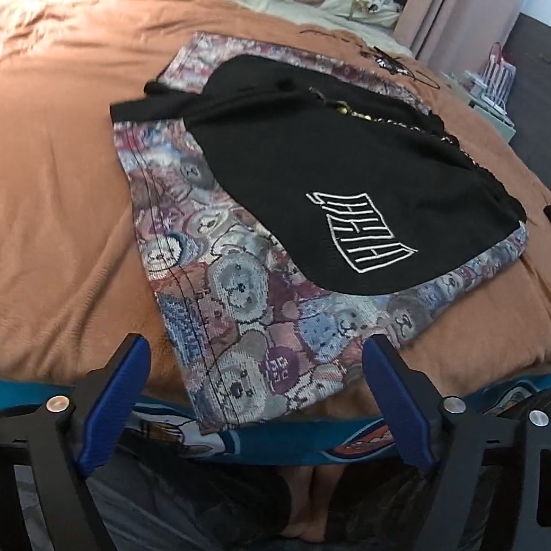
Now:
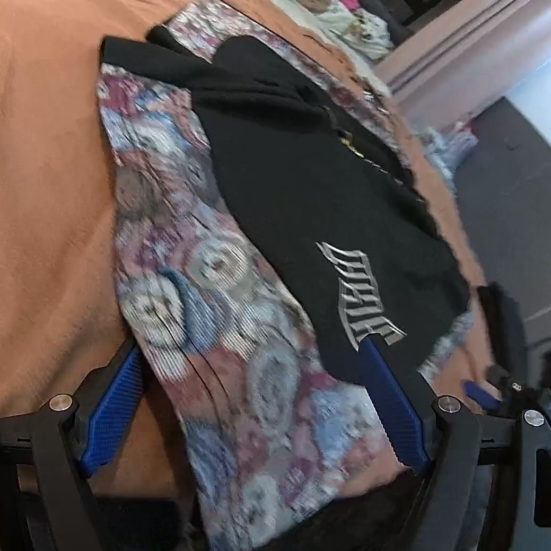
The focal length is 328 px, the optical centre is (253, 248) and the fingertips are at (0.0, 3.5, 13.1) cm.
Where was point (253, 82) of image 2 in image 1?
[232, 93]
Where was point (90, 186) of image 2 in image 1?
[119, 197]
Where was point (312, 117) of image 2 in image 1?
[294, 102]
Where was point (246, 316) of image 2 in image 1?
[218, 244]
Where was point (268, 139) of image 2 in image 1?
[256, 131]
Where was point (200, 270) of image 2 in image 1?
[197, 228]
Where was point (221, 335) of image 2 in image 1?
[199, 257]
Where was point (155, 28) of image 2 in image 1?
[147, 85]
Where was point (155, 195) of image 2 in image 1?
[158, 191]
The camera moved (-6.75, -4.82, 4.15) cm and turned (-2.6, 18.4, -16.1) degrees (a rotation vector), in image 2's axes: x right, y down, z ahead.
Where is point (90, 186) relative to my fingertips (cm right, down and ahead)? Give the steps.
In image 1: (119, 197)
Lens distortion: large, but it has little effect on this depth
With the camera's turn undone = (119, 197) rotated by (2.6, -18.4, 16.1) degrees = (-1, 109)
Parallax in x = -1 − 90 = -91 px
Pixels from centre = -1 − 253 = -254 px
Depth = (focal length × move right − pixels from centre × move ahead) / parallax = (328 × (-6.75) − (-254) × 4.15) / (-91) = (-2214 − (-1054.1)) / (-91) = -1159.9 / (-91) = 12.7 cm
Right of the camera ≈ -7.0 cm
Down from the camera ≈ -2.6 cm
From the fingertips = (right, down, depth) − fingertips = (-7.0, -2.6, 12.7) − (0.0, 3.5, 13.1) = (-7.0, -6.1, -0.4) cm
Between the fingers? no
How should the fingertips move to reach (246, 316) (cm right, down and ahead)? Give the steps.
In image 1: (218, 244)
Lens distortion: small
With the camera's turn undone = (218, 244) rotated by (2.6, -18.4, 16.1) degrees = (110, 202)
Parallax in x = 110 − 246 = -136 px
Pixels from centre = 110 − 253 = -143 px
Depth = (focal length × move right − pixels from centre × move ahead) / parallax = (328 × (-6.75) − (-143) × 4.15) / (-136) = (-2214 − (-593.45)) / (-136) = -1620.55 / (-136) = 11.9 cm
Right of the camera = (x − centre x) × depth / focal length = (246 − 253) × 11.9 / 328 = -0.3 cm
Down from the camera = (y − centre y) × depth / focal length = (316 − 248) × 11.9 / 328 = 2.5 cm
From the fingertips = (right, down, depth) − fingertips = (-0.3, 2.5, 11.9) − (0.0, 3.5, 13.1) = (-0.3, -1.0, -1.2) cm
Between the fingers? maybe
